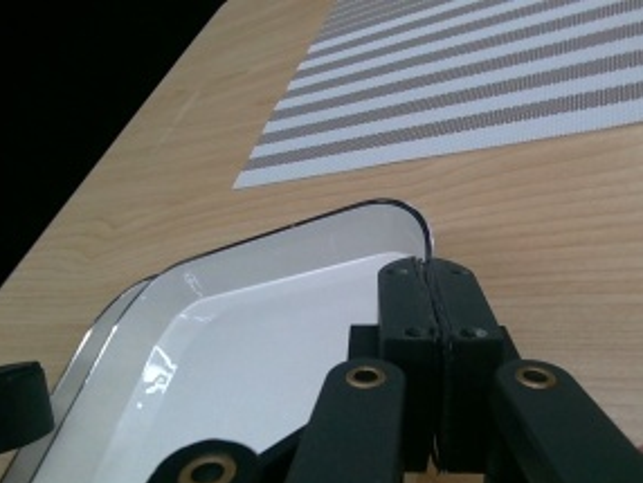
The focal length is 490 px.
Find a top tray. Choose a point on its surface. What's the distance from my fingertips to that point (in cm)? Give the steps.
Where the fingertips would meet: pixel (420, 297), depth: about 11.2 cm
Top tray: pixel (277, 338), depth: about 19.3 cm
Ahead = object depth - fingertip depth = 19.3 - 11.2 = 8.1 cm
Right of the fingertips: about -5.0 cm
Down from the fingertips: about 2.1 cm
Distance = sqrt(ahead^2 + right^2 + down^2) = sqrt(8.1^2 + (-5.0)^2 + 2.1^2) = 9.7 cm
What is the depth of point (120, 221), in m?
0.324
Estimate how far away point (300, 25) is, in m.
0.402
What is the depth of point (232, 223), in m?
0.264
